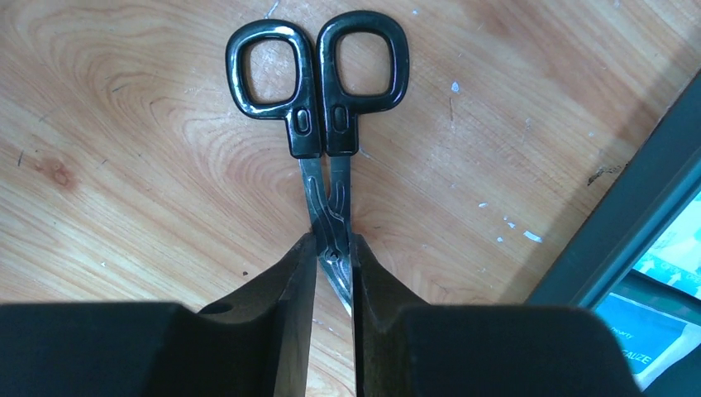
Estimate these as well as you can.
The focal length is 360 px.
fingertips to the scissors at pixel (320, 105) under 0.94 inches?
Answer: no
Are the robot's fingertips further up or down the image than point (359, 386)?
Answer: up
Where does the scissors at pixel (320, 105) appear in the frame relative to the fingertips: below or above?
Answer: above
